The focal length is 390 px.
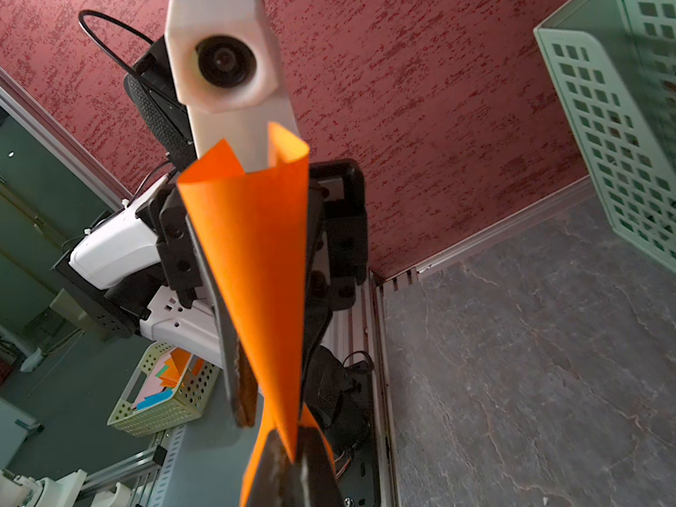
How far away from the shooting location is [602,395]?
1.438 ft

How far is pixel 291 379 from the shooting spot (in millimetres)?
72

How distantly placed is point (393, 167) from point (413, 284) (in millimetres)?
193

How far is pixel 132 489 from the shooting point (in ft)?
2.631

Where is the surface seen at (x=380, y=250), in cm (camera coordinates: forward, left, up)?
(78.7, -7.7, 1.0)

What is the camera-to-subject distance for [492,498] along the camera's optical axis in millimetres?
435

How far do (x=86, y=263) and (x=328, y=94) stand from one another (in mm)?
415

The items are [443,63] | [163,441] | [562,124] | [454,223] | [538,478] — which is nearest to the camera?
[538,478]

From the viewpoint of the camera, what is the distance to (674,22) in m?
0.373

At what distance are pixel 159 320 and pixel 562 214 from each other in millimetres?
579

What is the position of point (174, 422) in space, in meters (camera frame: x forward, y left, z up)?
(0.824, 0.359, -0.338)

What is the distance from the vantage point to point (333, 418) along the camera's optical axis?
1.667ft

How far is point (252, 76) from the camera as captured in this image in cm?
12.9

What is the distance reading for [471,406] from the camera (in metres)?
0.508

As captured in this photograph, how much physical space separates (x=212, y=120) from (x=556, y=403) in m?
0.461

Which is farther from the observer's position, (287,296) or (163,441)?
(163,441)

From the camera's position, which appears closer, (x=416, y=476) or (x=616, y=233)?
(x=416, y=476)

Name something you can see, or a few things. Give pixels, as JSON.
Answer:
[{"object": "paper", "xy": [260, 261]}]
